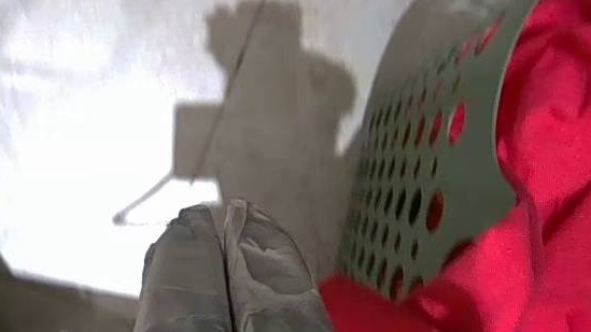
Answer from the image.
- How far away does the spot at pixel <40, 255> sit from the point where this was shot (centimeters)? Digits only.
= 56.7
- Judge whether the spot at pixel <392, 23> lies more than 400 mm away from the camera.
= yes
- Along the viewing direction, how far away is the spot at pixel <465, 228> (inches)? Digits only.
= 11.5
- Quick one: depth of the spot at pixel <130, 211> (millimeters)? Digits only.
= 579
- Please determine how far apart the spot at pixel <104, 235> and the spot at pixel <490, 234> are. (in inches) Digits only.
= 15.6
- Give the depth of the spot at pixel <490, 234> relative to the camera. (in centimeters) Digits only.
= 25.4
